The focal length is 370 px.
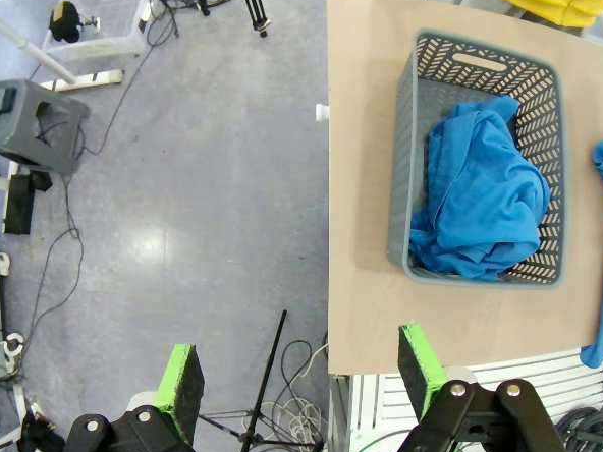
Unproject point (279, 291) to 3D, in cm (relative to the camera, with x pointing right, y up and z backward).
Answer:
(-8.2, -24.6, -136.5)

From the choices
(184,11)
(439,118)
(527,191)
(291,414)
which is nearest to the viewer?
(527,191)

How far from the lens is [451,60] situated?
1.446ft

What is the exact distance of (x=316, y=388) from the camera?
1.348 m

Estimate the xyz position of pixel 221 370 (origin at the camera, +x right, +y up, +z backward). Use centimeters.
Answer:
(-31.7, -56.7, -135.6)

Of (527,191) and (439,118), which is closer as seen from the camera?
(527,191)

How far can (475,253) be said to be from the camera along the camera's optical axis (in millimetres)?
394

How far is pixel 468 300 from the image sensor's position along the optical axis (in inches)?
19.66

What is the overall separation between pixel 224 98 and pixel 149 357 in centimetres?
110.3

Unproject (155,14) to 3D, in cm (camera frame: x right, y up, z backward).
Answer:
(-68.2, 98.6, -142.9)

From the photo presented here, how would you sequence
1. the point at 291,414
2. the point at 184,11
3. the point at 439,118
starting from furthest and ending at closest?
the point at 184,11
the point at 291,414
the point at 439,118

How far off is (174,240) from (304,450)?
97.3cm

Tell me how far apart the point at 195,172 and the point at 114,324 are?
72.0cm

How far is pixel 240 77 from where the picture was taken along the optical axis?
1.407m

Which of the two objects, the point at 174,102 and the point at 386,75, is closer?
the point at 386,75

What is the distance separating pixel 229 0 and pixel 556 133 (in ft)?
4.976

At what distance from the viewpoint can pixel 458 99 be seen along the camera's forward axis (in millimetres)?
504

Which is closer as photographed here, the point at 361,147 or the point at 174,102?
the point at 361,147

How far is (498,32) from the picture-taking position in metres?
0.516

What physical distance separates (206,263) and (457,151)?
111.3cm

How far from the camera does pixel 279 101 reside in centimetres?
139.9

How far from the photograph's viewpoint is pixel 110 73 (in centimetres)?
137.9

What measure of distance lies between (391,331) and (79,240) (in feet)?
4.610
